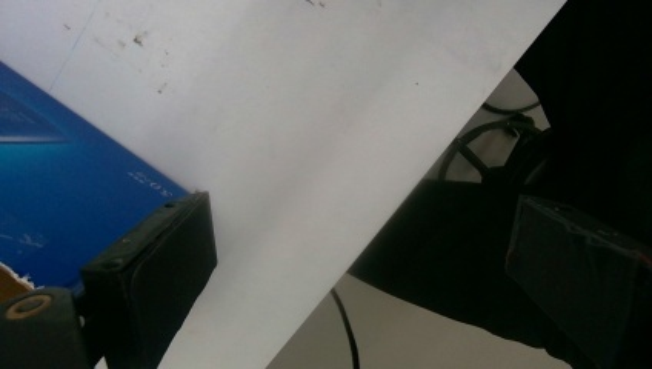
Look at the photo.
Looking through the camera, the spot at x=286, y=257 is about 30.7 centimeters away.
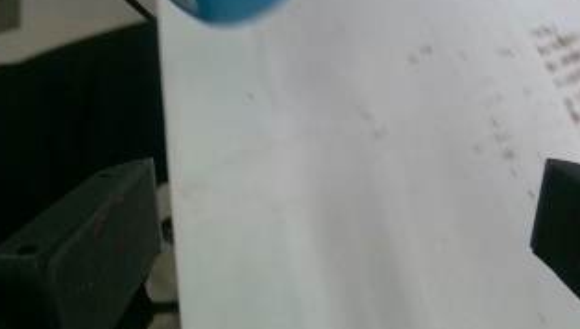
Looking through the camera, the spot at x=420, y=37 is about 23.7 centimeters away.
